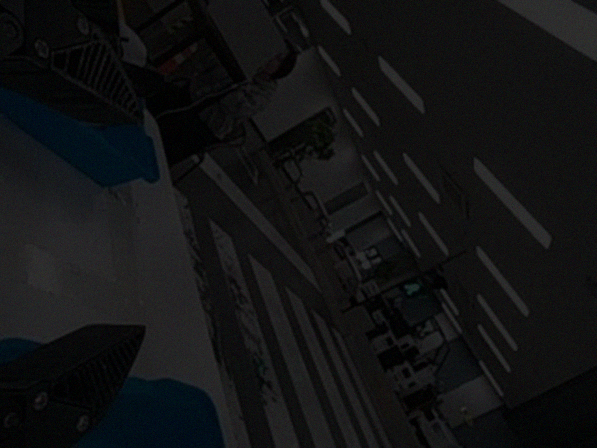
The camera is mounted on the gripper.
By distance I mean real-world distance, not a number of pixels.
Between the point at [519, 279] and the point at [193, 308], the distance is 5.9 m.
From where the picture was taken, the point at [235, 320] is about 2.9 m away.
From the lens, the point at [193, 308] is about 0.6 m away.
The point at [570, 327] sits 4.8 m from the camera.
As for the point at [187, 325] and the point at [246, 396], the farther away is the point at [246, 396].
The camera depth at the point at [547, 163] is 3.5 m.
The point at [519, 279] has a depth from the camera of 5.6 m.
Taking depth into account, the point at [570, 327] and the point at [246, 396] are 4.3 m apart.
